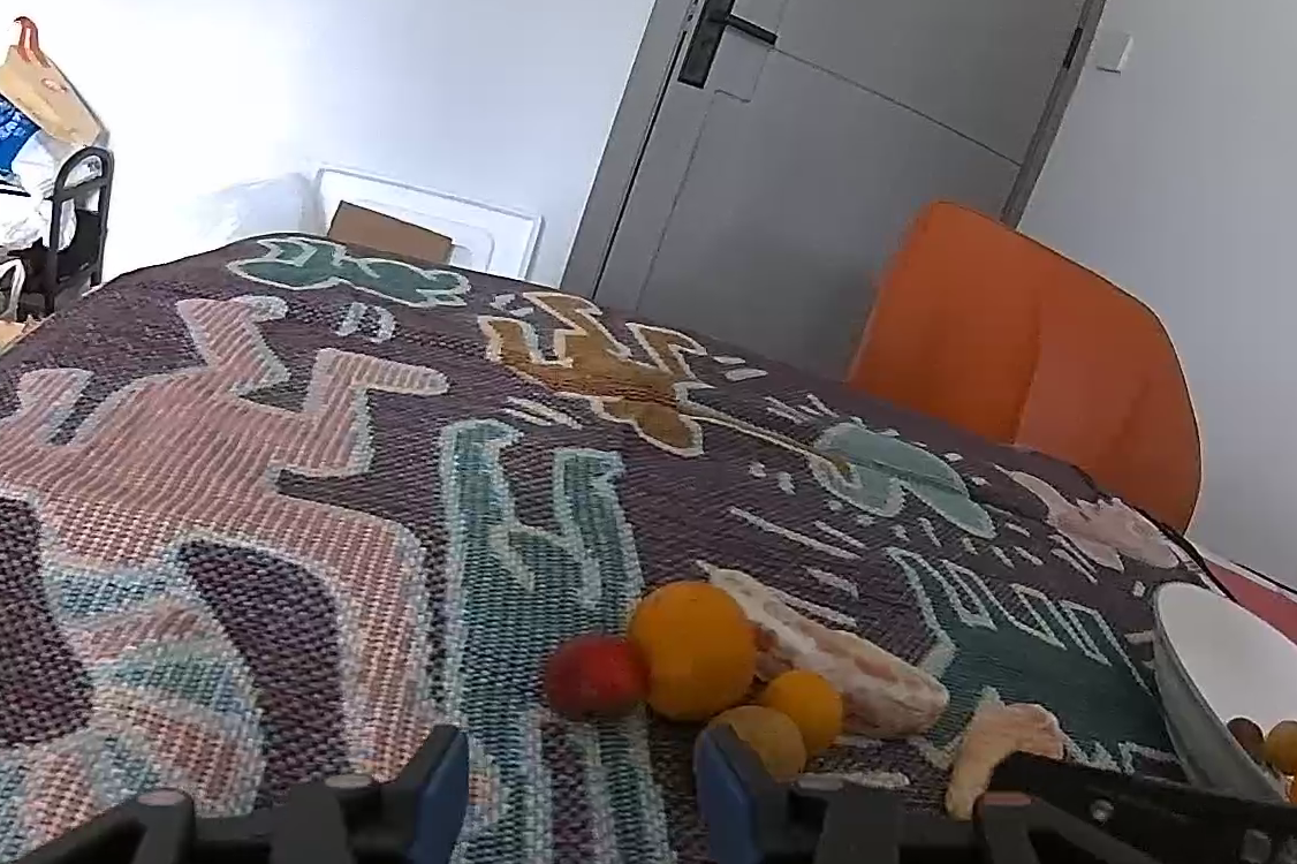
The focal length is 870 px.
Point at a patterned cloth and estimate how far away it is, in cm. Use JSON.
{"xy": [281, 507], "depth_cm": 24.2}
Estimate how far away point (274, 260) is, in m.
0.419
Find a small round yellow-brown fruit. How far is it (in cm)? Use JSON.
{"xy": [1286, 747], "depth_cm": 29.1}
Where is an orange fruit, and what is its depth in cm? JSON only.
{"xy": [697, 643], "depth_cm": 21.3}
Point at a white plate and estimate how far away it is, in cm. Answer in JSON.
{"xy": [1246, 668], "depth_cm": 34.8}
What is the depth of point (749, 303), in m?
1.701
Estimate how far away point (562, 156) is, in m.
1.533
